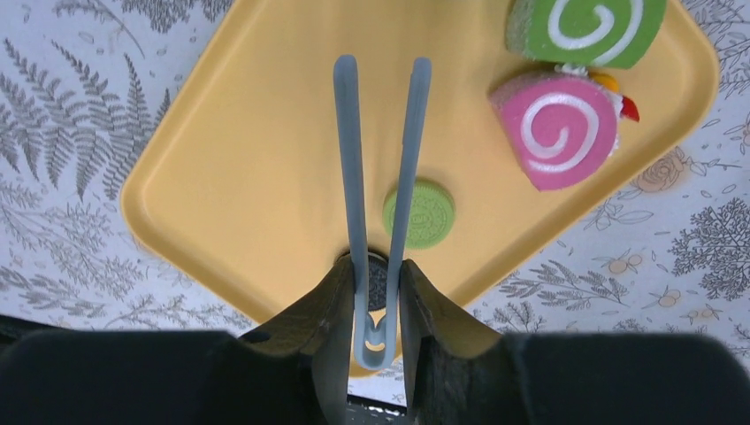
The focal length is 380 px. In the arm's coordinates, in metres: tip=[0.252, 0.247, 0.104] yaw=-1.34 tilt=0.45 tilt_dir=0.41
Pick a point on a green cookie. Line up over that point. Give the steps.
Green cookie: pixel (425, 215)
Where the gripper would land: (392, 181)
Error right in the picture: about 0.022 m
Error up in the picture: about -0.020 m
Picture right, in the arm's axes = (cos(yaw), sin(yaw)) = (cos(-1.34), sin(-1.34)) = (0.229, -0.973)
Picture up, in the arm's axes = (-sin(yaw), cos(yaw)) = (0.973, 0.229)
Move = error right * picture right + error up * picture up = 0.022 * (0.229, -0.973) + (-0.020) * (0.973, 0.229) = (-0.014, -0.026) m
Goal = tip + move = (0.252, 0.247) + (-0.014, -0.026) = (0.238, 0.221) m
Distance to move = sqrt((-0.014)^2 + (-0.026)^2) = 0.030 m
Lined up to begin with (within 0.02 m)? 0.030 >= 0.02, so no
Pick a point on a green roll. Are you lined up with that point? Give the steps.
Green roll: pixel (584, 27)
Where the gripper would land: (392, 181)
Error right in the picture: about 0.085 m
Error up in the picture: about 0.084 m
Picture right, in the arm's axes = (cos(yaw), sin(yaw)) = (cos(-1.34), sin(-1.34)) = (0.229, -0.973)
Picture up, in the arm's axes = (-sin(yaw), cos(yaw)) = (0.973, 0.229)
Move = error right * picture right + error up * picture up = 0.085 * (0.229, -0.973) + 0.084 * (0.973, 0.229) = (0.101, -0.063) m
Goal = tip + move = (0.252, 0.247) + (0.101, -0.063) = (0.353, 0.184) m
Distance to move = sqrt(0.101^2 + (-0.063)^2) = 0.119 m
Lined up (within 0.02 m)? 0.119 >= 0.02, so no
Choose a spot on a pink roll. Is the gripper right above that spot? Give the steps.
Pink roll: pixel (556, 128)
Where the gripper would land: (392, 181)
Error right in the picture: about 0.082 m
Error up in the picture: about 0.039 m
Picture right, in the arm's axes = (cos(yaw), sin(yaw)) = (cos(-1.34), sin(-1.34)) = (0.229, -0.973)
Picture up, in the arm's axes = (-sin(yaw), cos(yaw)) = (0.973, 0.229)
Move = error right * picture right + error up * picture up = 0.082 * (0.229, -0.973) + 0.039 * (0.973, 0.229) = (0.057, -0.071) m
Goal = tip + move = (0.252, 0.247) + (0.057, -0.071) = (0.309, 0.176) m
Distance to move = sqrt(0.057^2 + (-0.071)^2) = 0.091 m
Lined up (within 0.02 m)? 0.091 >= 0.02, so no
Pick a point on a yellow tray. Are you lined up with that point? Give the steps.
Yellow tray: pixel (257, 159)
Where the gripper would land: (392, 181)
Error right in the picture: about -0.083 m
Error up in the picture: about 0.012 m
Picture right, in the arm's axes = (cos(yaw), sin(yaw)) = (cos(-1.34), sin(-1.34)) = (0.229, -0.973)
Picture up, in the arm's axes = (-sin(yaw), cos(yaw)) = (0.973, 0.229)
Move = error right * picture right + error up * picture up = -0.083 * (0.229, -0.973) + 0.012 * (0.973, 0.229) = (-0.007, 0.084) m
Goal = tip + move = (0.252, 0.247) + (-0.007, 0.084) = (0.245, 0.331) m
Distance to move = sqrt((-0.007)^2 + 0.084^2) = 0.084 m
Lined up (within 0.02 m)? 0.084 >= 0.02, so no
